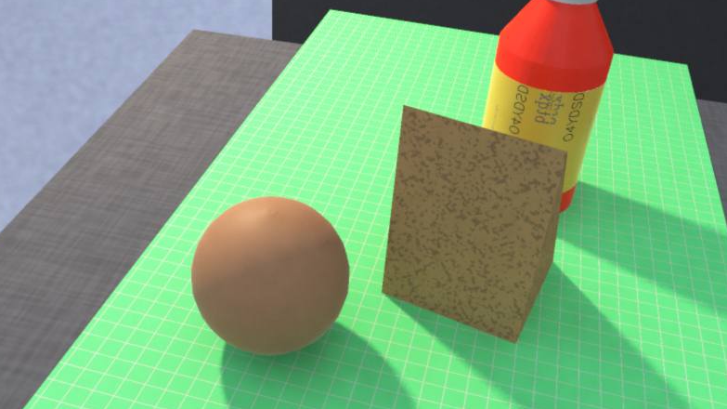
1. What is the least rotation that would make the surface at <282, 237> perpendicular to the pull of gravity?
23 degrees
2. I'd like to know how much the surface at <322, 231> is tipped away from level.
37 degrees
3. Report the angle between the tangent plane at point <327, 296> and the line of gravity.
14 degrees
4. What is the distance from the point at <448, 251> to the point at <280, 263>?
8.3 centimeters
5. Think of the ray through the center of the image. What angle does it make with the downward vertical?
54 degrees
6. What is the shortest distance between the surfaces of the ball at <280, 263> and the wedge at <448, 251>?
2.5 centimeters
